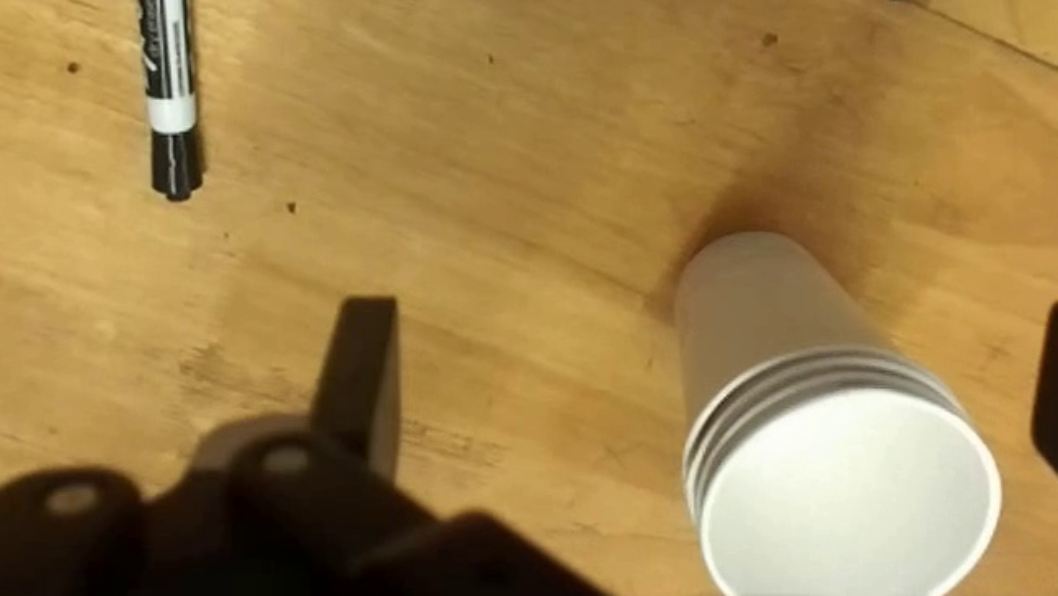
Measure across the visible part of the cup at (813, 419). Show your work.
True size ≈ 7.9 cm
Edge pixels: (689, 424), (964, 413)
Apparent size = √((964 - 689)² + (424 - 413)²) = 275 px
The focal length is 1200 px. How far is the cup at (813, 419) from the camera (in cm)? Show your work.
Depth = focal length × true size / apparent size = 1200 × 7.9 / 275 = 34.5 cm
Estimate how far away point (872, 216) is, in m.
0.462
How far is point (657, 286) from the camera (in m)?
0.471
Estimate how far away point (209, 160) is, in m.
0.443
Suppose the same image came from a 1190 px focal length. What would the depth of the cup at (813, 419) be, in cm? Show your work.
Depth = focal length × true size / apparent size = 1190 × 7.9 / 275 = 34.2 cm
